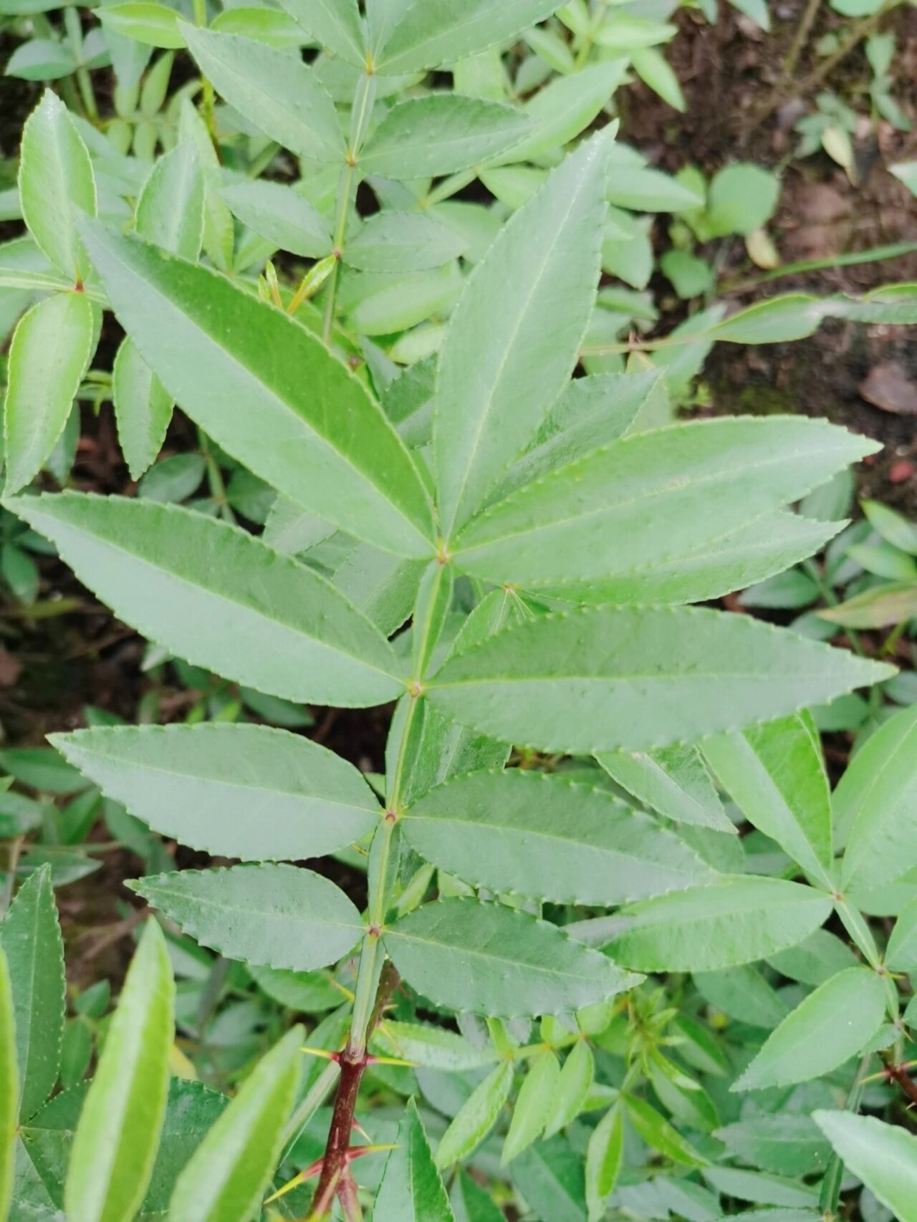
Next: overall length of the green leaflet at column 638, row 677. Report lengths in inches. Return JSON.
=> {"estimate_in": 2.5}
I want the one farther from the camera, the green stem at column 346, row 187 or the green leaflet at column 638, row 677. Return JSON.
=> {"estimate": "green stem"}
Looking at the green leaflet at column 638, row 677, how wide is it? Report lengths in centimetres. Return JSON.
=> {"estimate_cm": 2.0}
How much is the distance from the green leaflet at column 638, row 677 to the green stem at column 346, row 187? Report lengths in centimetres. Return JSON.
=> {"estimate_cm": 14.7}
